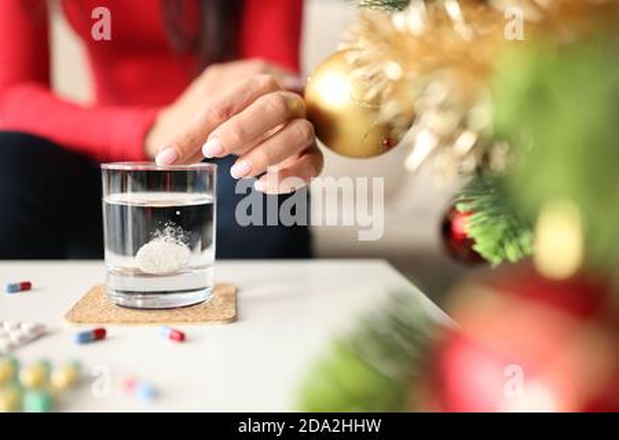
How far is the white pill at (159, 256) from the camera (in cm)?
50.4
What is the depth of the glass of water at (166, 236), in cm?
50.8
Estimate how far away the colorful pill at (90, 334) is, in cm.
43.1
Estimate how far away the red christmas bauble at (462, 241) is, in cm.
75.2
